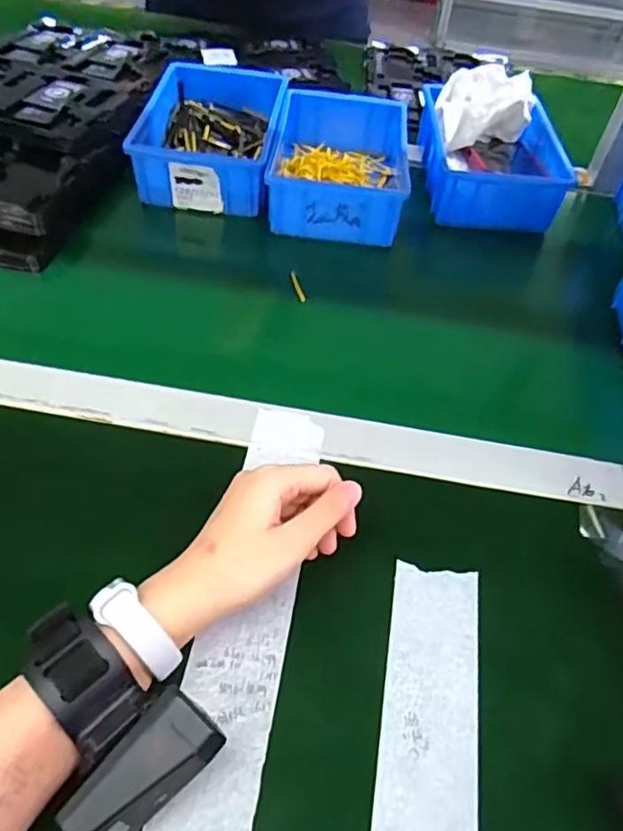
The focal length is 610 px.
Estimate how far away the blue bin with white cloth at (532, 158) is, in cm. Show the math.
Endpoints: (423, 167), (573, 167)
True size: about 16.3 cm
Apparent size = 573 - 423 = 150 px
Distance = focal length * true size / apparent size = 610 * 16.3 / 150 = 66.3 cm
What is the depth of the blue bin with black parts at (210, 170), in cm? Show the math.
Endpoints: (125, 138), (269, 159)
True size: about 15.6 cm
Apparent size = sqrt((269 - 125)^2 + (159 - 138)^2) = 146 px
Distance = focal length * true size / apparent size = 610 * 15.6 / 146 = 65.2 cm
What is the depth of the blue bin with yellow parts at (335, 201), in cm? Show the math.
Endpoints: (335, 93), (335, 242)
True size: about 15.7 cm
Apparent size = 242 - 93 = 149 px
Distance = focal length * true size / apparent size = 610 * 15.7 / 149 = 64.3 cm
